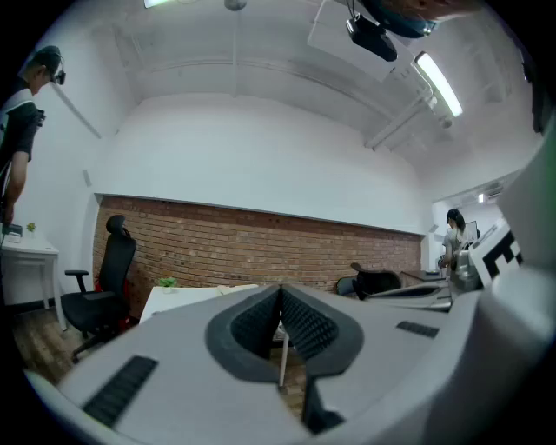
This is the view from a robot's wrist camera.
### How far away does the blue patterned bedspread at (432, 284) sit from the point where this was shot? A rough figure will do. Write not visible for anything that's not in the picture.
not visible

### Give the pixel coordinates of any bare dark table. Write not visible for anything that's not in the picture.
not visible

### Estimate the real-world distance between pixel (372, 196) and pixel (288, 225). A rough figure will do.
That's roughly 1.3 meters.

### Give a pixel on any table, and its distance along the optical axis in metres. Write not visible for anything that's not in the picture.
(187, 296), 0.6 meters

